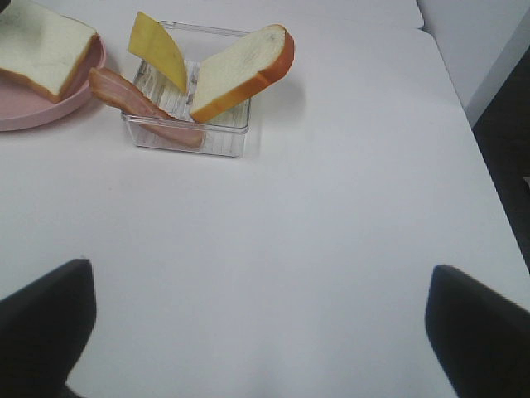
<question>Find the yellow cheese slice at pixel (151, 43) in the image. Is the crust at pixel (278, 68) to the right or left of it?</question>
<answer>Right</answer>
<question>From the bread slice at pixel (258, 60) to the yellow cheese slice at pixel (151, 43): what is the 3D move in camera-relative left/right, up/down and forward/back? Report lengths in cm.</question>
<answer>Left: 12.7 centimetres; up: 3.3 centimetres; forward: 4.7 centimetres</answer>
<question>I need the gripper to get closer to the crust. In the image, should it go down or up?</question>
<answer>Up</answer>
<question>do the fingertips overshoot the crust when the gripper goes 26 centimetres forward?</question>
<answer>No</answer>
